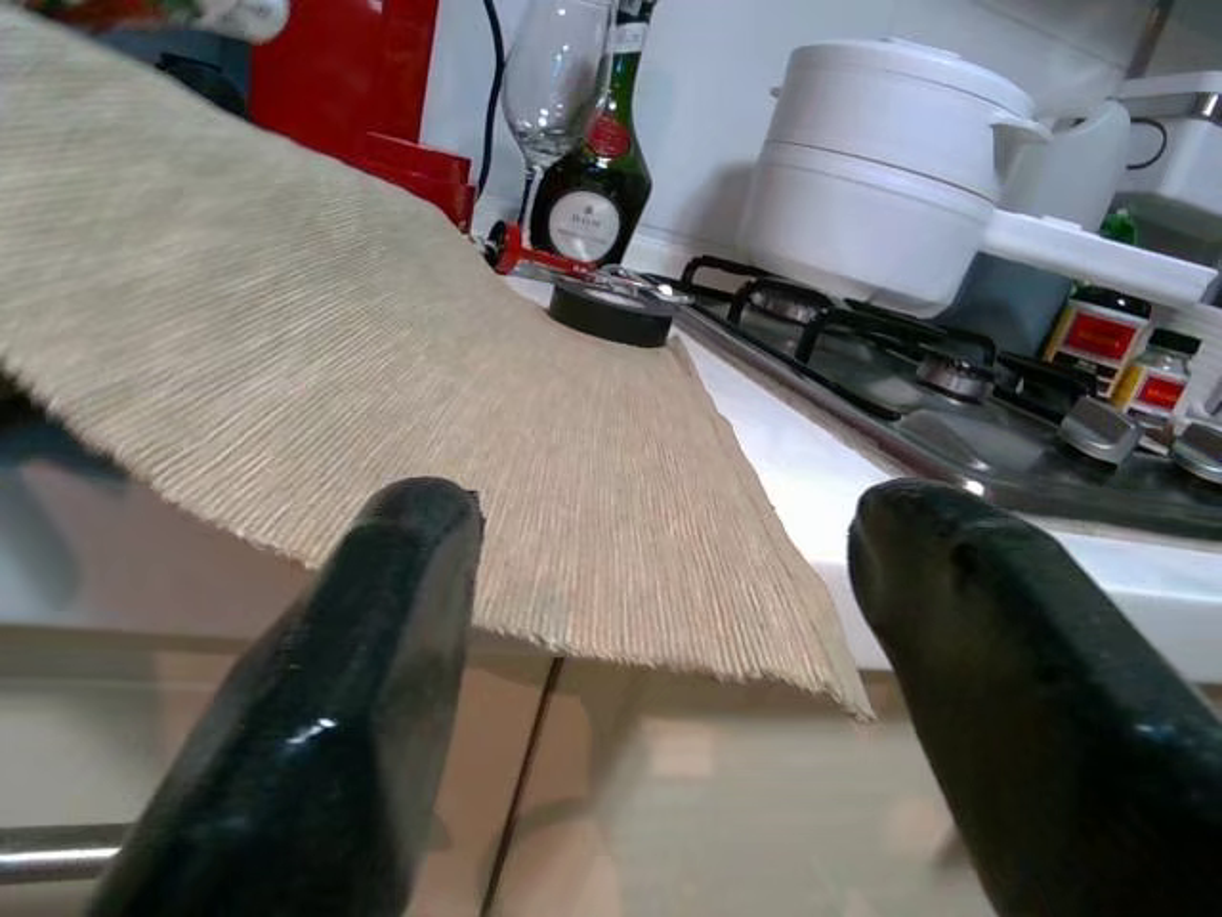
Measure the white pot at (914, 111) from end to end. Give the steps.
Physical size: about 18.6 cm
Opposite edges: (785, 76), (1027, 142)
Size in the image = sqrt((1027 - 785)^2 + (142 - 76)^2) = 251 px
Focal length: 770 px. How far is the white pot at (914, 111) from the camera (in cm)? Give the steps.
Distance = focal length * physical size / size in the image = 770 * 18.6 / 251 = 57.1 cm
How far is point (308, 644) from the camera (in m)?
0.06
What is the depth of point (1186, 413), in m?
0.73
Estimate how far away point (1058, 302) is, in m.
0.71
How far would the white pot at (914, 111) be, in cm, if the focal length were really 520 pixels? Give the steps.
Distance = focal length * physical size / size in the image = 520 * 18.6 / 251 = 38.5 cm
